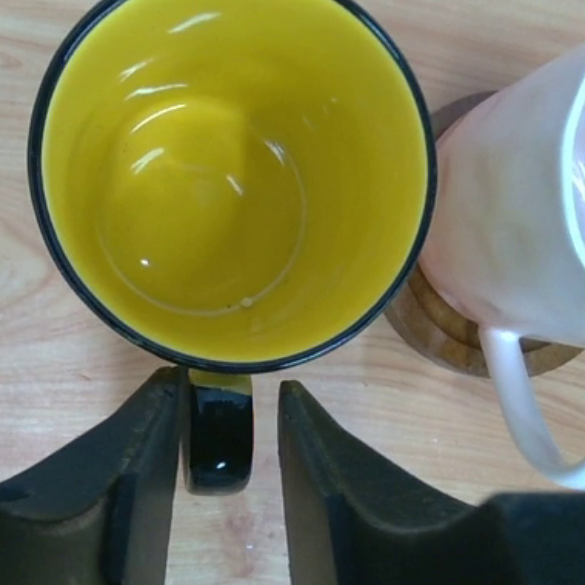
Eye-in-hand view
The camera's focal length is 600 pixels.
> Which way, right or left, is the correct direction to pan the camera to centre the wooden coaster near (428,324)?
right
> Would the wooden coaster near (428,324) mostly fit inside a crop of the image's right half?
yes
